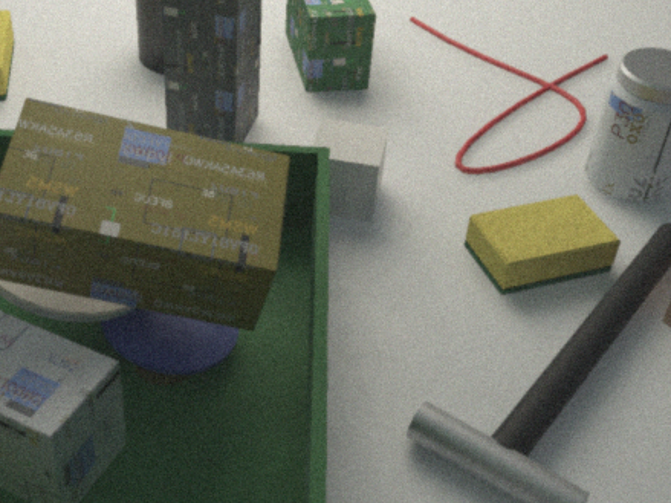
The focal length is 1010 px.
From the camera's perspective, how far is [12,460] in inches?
22.10

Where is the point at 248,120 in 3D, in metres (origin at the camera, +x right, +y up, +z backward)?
(-0.077, 0.116, -0.891)

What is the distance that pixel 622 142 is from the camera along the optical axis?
2.722ft

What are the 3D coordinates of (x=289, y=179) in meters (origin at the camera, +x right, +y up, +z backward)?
(-0.035, 0.055, -0.770)

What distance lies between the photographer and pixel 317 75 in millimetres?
952

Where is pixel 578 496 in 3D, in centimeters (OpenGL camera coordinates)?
(14.0, -14.1, -59.3)

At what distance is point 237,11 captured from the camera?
0.786 meters

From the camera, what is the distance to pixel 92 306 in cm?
66.5

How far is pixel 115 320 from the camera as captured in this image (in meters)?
0.668

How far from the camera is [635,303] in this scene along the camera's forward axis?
73.6 centimetres

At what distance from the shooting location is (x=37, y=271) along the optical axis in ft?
1.988

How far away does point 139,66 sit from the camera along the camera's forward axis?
979 millimetres
